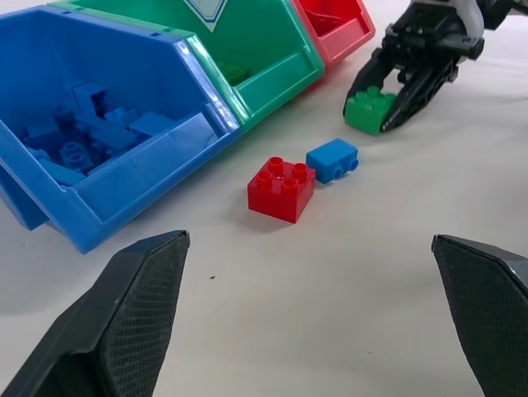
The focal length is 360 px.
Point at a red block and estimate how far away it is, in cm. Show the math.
Location: (281, 191)
Opposite edges: (272, 215), (288, 163)
Span in pixels = √((288 − 272)² + (215 − 163)²) = 54 px
Actual span ≈ 3.5 cm
Depth = focal length × actual span ÷ span in pixels = 360 × 3.5 ÷ 54 = 23.3 cm
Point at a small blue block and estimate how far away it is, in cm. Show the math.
Location: (334, 158)
Opposite edges: (325, 144), (341, 176)
Span in pixels = √((341 − 325)² + (176 − 144)²) = 36 px
Actual span ≈ 2.5 cm
Depth = focal length × actual span ÷ span in pixels = 360 × 2.5 ÷ 36 = 25.0 cm
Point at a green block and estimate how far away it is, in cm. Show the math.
Location: (369, 108)
Opposite edges: (348, 99), (386, 116)
Span in pixels = √((386 − 348)² + (116 − 99)²) = 42 px
Actual span ≈ 3.4 cm
Depth = focal length × actual span ÷ span in pixels = 360 × 3.4 ÷ 42 = 29.1 cm
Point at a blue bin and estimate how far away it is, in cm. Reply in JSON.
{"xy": [109, 112], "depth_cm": 26.9}
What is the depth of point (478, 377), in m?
0.078
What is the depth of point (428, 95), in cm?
29.8
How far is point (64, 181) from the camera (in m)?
0.182
